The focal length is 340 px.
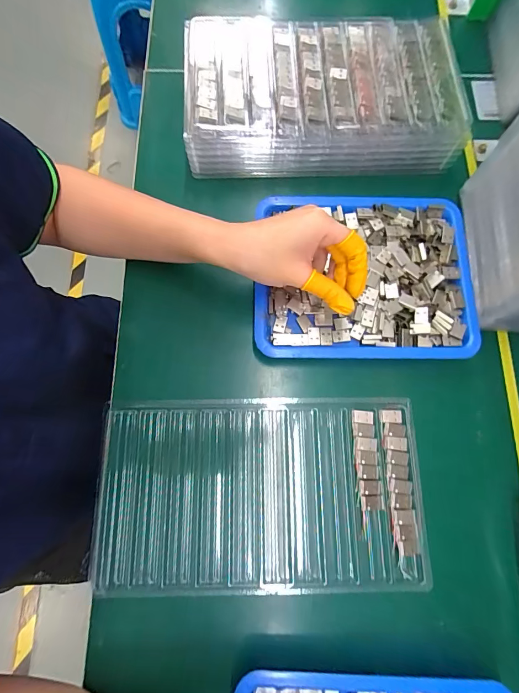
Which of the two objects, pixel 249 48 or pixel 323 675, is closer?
pixel 323 675

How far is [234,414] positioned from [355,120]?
12.80 inches

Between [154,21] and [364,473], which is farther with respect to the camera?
[154,21]

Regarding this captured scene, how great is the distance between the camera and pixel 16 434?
22.9cm

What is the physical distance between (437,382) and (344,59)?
1.165ft

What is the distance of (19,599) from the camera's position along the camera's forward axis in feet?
3.058

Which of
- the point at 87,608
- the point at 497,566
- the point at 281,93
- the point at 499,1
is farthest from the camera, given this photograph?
the point at 87,608

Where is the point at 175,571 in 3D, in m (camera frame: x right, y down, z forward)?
(-0.073, 0.195, 0.298)

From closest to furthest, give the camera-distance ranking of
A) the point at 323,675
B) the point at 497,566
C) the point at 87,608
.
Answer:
the point at 323,675 < the point at 497,566 < the point at 87,608

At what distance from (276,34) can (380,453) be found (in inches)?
18.12

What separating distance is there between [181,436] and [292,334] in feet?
0.482

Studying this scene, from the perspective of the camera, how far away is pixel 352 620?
0.293 m

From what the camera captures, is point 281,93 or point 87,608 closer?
point 281,93

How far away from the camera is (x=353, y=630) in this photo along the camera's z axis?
11.38 inches

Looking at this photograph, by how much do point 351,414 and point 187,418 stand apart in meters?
0.156

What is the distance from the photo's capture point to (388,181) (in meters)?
0.408

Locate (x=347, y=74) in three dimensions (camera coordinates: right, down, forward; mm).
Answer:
(93, -289, 364)

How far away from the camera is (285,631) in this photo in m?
0.287

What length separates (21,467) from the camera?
0.799ft

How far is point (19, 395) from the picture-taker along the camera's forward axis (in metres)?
0.229

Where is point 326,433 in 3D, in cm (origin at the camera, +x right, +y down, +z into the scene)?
(6.3, 8.3, 32.6)

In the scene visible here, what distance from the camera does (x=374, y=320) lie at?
34.4 centimetres

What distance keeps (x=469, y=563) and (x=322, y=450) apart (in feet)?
0.527
